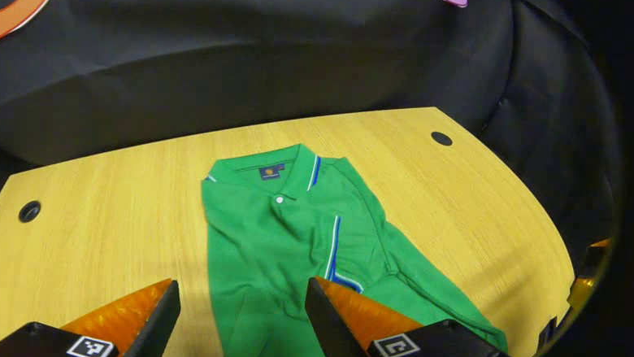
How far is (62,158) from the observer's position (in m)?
0.313

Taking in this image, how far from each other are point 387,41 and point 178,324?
23.72 inches

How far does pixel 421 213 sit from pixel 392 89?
12.63 inches

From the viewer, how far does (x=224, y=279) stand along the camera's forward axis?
25.4 cm

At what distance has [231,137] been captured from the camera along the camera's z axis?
453 millimetres

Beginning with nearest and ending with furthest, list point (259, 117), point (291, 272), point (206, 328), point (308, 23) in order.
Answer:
point (206, 328) < point (291, 272) < point (308, 23) < point (259, 117)

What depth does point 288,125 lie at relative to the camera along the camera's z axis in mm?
490

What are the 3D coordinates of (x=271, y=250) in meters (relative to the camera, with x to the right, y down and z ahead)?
(-0.051, 0.096, 0.294)

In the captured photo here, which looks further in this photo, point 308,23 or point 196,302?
point 308,23

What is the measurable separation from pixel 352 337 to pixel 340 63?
465 mm

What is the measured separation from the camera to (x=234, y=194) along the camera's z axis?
1.139 feet

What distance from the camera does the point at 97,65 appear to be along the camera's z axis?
246 mm

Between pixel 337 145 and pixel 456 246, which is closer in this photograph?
pixel 456 246

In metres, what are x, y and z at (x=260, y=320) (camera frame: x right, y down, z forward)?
(-0.048, 0.165, 0.225)

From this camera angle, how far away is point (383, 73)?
495 mm

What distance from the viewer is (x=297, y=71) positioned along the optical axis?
41.5 cm

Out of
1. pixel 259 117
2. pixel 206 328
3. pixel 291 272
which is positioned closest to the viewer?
pixel 206 328

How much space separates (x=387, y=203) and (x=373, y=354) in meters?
0.313

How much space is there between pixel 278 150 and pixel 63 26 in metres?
0.427

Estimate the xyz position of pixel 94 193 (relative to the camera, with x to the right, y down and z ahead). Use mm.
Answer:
(-350, 26, 303)

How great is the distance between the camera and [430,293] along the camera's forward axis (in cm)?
26.5

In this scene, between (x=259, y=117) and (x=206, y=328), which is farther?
(x=259, y=117)

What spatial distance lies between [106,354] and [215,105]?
16.72 inches
